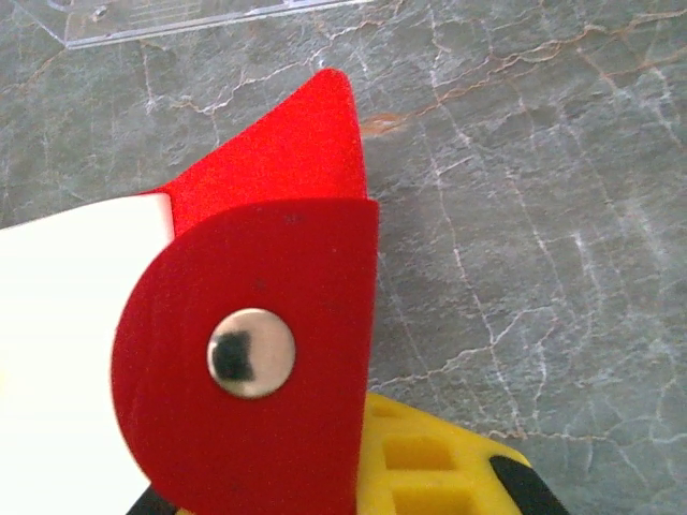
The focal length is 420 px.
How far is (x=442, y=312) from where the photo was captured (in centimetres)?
10.2

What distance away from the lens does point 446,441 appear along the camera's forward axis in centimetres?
6.9

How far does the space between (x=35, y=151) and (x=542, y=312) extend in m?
0.18

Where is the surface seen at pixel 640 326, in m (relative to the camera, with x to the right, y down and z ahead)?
(0.062, 0.015, 0.088)

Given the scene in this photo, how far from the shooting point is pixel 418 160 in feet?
0.36

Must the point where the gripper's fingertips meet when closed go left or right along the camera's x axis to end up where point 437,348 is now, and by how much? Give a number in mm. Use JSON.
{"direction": "right", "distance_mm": 21}

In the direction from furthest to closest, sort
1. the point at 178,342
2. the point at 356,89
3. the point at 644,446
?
the point at 356,89, the point at 644,446, the point at 178,342

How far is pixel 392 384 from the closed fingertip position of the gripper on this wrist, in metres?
0.01

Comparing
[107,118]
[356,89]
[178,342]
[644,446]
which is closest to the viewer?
[178,342]

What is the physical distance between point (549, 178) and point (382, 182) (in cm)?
4.0

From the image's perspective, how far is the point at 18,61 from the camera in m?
0.17

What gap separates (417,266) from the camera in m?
0.11

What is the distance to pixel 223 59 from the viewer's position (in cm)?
13.6

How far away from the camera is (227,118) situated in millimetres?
132

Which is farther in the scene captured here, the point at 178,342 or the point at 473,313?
the point at 473,313

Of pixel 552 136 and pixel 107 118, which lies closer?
pixel 552 136

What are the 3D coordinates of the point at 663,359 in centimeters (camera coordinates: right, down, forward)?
(6.5, 2.2, 8.6)

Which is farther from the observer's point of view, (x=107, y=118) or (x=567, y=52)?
(x=107, y=118)

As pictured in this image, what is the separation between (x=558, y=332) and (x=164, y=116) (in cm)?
13.5

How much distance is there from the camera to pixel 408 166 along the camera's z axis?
110mm

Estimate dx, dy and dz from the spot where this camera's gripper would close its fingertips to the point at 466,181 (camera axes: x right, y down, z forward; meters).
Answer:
(0.029, -0.053, 0.011)

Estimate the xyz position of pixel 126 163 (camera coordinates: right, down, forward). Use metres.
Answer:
(-0.076, -0.031, 0.144)

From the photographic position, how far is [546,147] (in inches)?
3.91

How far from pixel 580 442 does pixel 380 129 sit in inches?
3.48

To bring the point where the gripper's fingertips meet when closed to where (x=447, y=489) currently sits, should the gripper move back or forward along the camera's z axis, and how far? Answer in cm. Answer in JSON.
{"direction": "back", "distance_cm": 3.6}

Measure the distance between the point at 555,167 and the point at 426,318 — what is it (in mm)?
47

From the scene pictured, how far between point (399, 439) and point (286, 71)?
107 mm
